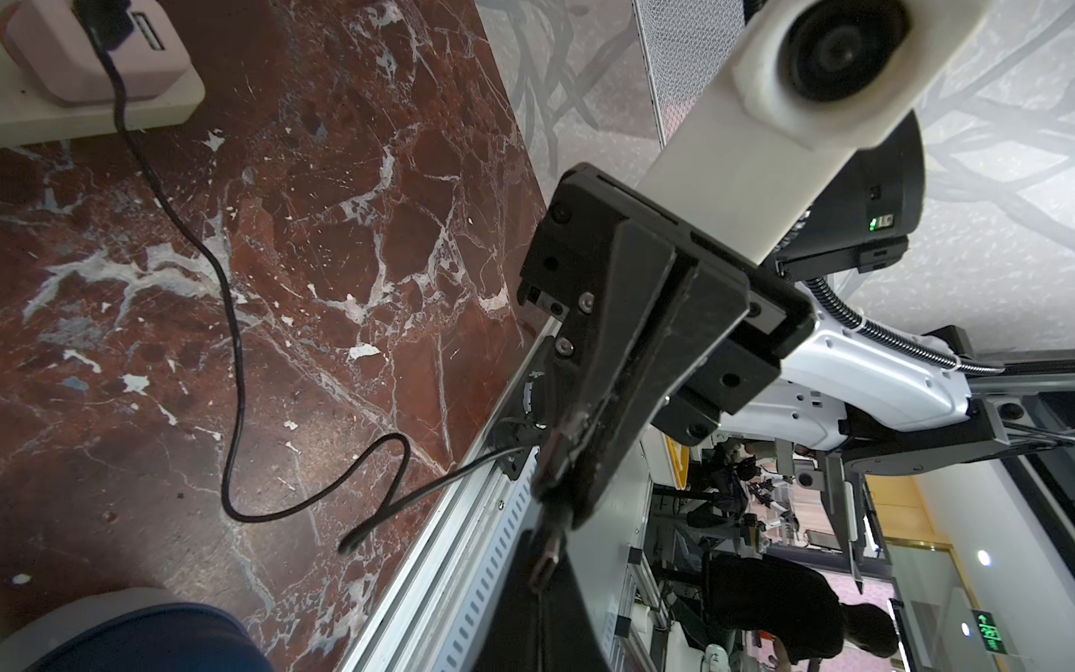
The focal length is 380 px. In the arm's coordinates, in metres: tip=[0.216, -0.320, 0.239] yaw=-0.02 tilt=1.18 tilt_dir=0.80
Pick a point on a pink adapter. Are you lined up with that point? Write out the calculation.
Pink adapter: pixel (137, 70)
Where the gripper would land if it went straight down: (188, 493)
Error right in the picture ≈ -0.071 m
Error up in the picture ≈ 0.162 m
Picture right, in the arm's axes = (cos(yaw), sin(yaw)) = (cos(-0.02), sin(-0.02)) = (1.000, -0.020)
Picture up, in the arm's axes = (-sin(yaw), cos(yaw)) = (0.020, 1.000)
Move = error right · picture right + error up · picture up = -0.071 · (1.000, -0.020) + 0.162 · (0.020, 1.000) = (-0.068, 0.163) m
New position = tip + move = (0.216, -0.320) + (-0.068, 0.163) = (0.148, -0.157) m
Distance to move = √((-0.068)² + 0.163²) = 0.177 m
Lined up (within 0.02 m)? 0.177 ≥ 0.02, so no
